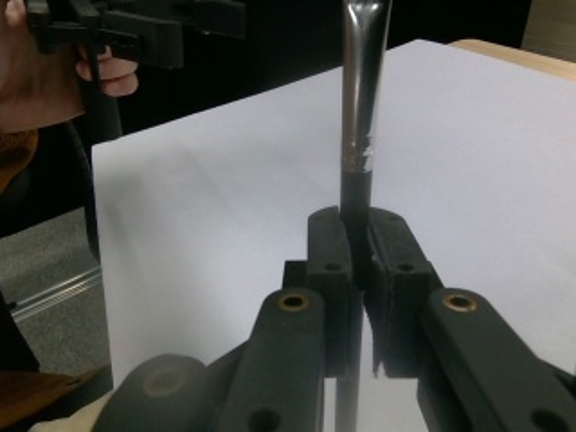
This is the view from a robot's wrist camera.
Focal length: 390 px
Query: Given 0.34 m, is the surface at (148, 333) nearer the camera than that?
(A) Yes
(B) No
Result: (A) Yes
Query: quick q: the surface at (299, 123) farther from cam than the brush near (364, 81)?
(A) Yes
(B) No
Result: (A) Yes
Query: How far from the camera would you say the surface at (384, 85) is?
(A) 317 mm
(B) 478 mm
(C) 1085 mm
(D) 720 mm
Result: (B) 478 mm
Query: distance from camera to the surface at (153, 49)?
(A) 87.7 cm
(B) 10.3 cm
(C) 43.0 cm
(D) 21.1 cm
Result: (D) 21.1 cm
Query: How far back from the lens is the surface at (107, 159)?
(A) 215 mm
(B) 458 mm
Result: (B) 458 mm
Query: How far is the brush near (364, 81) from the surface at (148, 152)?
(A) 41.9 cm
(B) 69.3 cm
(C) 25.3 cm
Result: (A) 41.9 cm
